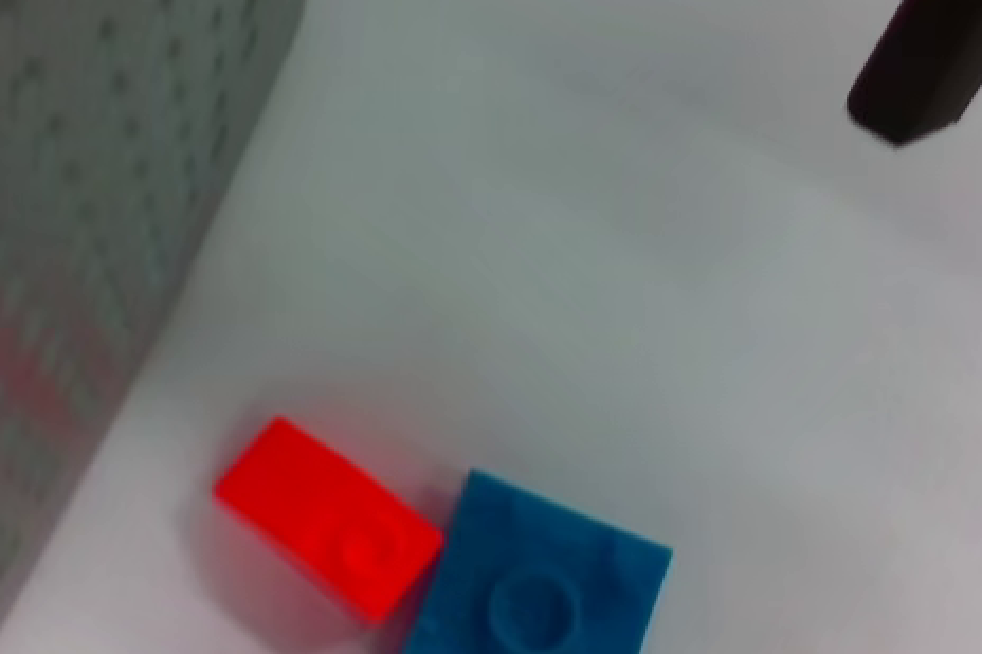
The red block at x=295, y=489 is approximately 15 mm in width.
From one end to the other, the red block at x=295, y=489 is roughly 32 mm.
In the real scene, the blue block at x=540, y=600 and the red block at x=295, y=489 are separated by 39 mm, point to point.
